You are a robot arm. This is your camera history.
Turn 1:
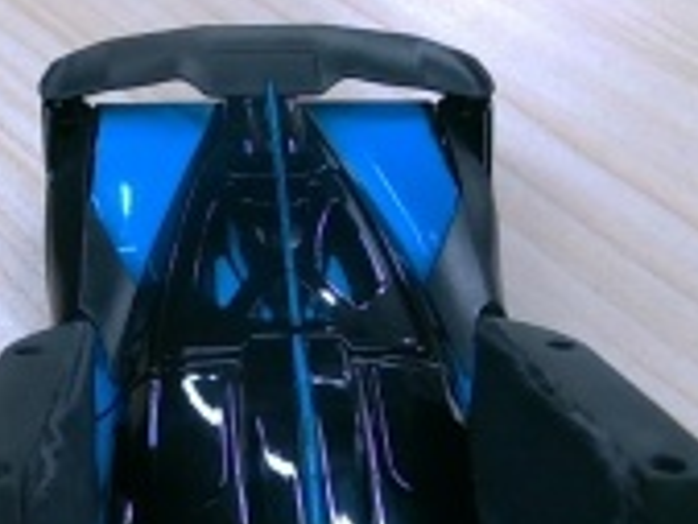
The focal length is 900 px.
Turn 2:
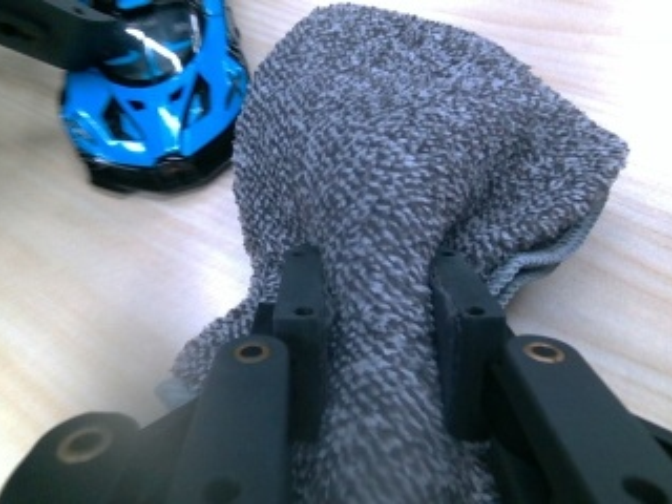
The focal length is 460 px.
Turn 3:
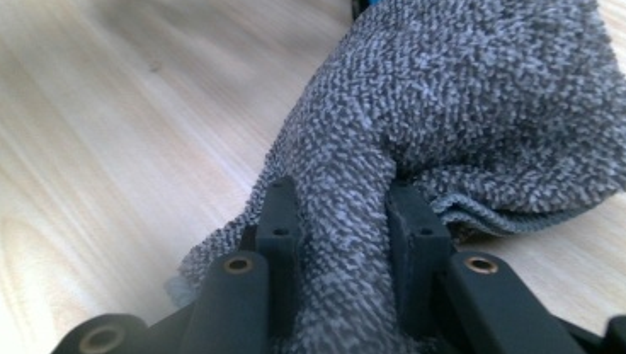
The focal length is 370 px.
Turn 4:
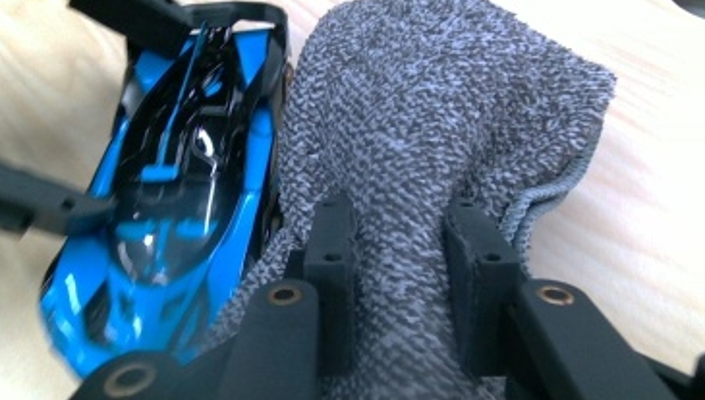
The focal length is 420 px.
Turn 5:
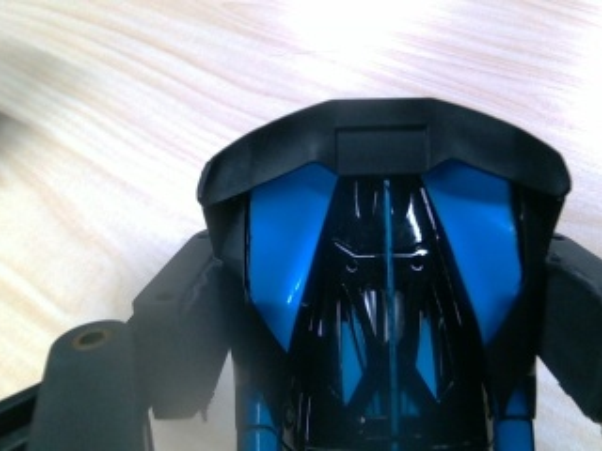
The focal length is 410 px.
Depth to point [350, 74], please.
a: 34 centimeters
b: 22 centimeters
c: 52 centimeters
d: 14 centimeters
b: 22 centimeters
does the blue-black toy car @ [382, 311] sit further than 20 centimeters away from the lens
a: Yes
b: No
b: No
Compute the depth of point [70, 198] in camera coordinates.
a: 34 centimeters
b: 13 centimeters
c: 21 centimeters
c: 21 centimeters
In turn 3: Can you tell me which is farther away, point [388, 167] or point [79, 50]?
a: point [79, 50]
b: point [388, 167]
a: point [79, 50]
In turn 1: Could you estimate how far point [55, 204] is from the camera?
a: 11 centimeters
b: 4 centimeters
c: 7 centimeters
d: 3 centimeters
a: 11 centimeters
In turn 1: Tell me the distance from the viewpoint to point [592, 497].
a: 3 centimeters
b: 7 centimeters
b: 7 centimeters
